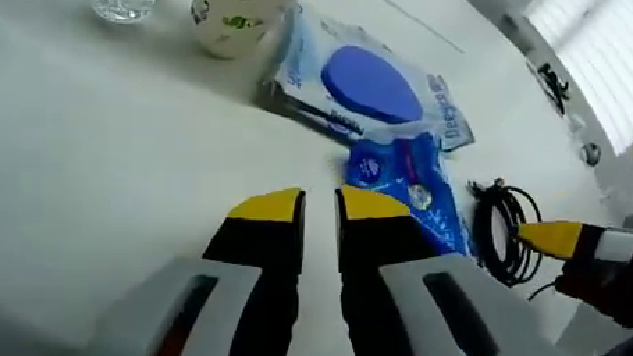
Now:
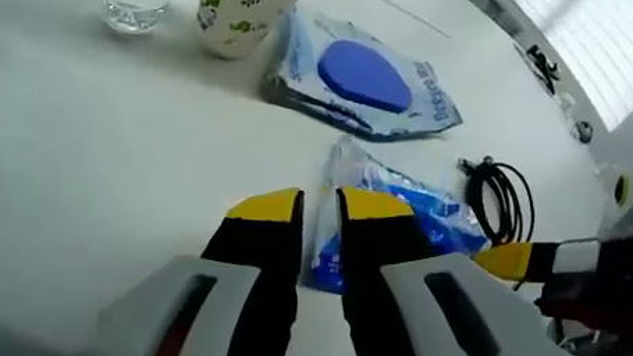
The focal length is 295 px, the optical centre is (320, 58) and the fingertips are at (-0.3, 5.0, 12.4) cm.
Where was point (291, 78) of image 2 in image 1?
[289, 84]
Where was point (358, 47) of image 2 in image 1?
[367, 55]
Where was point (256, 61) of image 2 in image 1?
[252, 63]
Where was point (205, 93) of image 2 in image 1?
[196, 95]
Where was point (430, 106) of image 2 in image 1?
[441, 122]
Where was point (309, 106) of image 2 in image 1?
[308, 116]
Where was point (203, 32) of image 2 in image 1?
[196, 27]
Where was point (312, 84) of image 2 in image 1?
[313, 91]
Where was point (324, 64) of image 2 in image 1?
[329, 71]
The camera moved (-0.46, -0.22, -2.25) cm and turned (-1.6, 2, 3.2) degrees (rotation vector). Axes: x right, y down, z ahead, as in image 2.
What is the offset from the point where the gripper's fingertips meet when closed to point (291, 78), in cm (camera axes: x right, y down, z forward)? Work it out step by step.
Same point in image 1: (289, 84)
Lens distortion: small
Without the rotation = (289, 84) rotated by (1.6, -2, -3.2) degrees = (280, 78)
Parallax in x = 280 - 291 = -11 px
Pixels from centre = 280 - 320 = -40 px
Depth = (focal length · move right - pixels from centre · move ahead) / parallax = (295 · (-0.46) - (-40) · (-2.25)) / (-11) = (-135.7 - 90) / (-11) = -225.7 / (-11) = 20.5 cm
Right of the camera = (x - centre x) · depth / focal length = (291 - 320) · 20.5 / 295 = -2.0 cm
Down from the camera = (y - centre y) · depth / focal length = (78 - 58) · 20.5 / 295 = 1.4 cm
From the fingertips = (right, down, depth) - fingertips = (-2.0, 1.4, 20.5) - (-0.3, 5.0, 12.4) = (-1.7, -3.6, 8.1) cm
If I closed now, would that point be between the fingertips? no
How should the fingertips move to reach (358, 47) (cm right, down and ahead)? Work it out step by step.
Same point in image 1: (367, 55)
Lens distortion: small
Without the rotation = (367, 55) rotated by (1.6, -2, -3.2) degrees = (356, 44)
Parallax in y = 44 - 47 = -3 px, too small to triangulate
Depth ≈ 30.3 cm
Right of the camera = (x - centre x) · depth / focal length = (358 - 320) · 30.3 / 295 = 3.9 cm
Down from the camera = (y - centre y) · depth / focal length = (47 - 58) · 30.3 / 295 = -1.1 cm
From the fingertips = (right, down, depth) - fingertips = (3.9, -1.1, 30.3) - (-0.3, 5.0, 12.4) = (4.2, -6.1, 17.9) cm
If I closed now, would that point be between the fingertips? no
